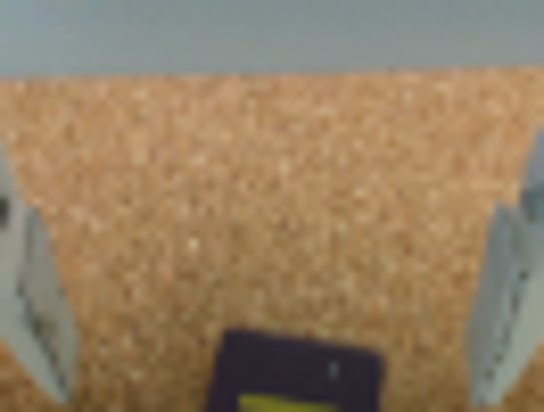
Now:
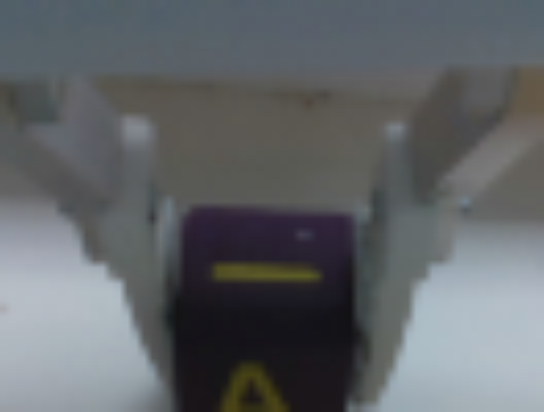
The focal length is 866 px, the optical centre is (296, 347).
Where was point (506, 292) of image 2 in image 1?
out of view
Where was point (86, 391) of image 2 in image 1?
out of view
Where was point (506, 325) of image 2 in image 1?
out of view
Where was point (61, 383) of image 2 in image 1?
out of view
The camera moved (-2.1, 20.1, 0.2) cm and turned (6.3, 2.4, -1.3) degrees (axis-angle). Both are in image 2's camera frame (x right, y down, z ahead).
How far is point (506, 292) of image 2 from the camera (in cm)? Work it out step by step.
In image 1: out of view, so can't triangulate
Depth by eye ≈ 23.6 cm
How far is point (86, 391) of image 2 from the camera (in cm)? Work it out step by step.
In image 1: out of view, so can't triangulate
Depth by eye ≈ 19.8 cm
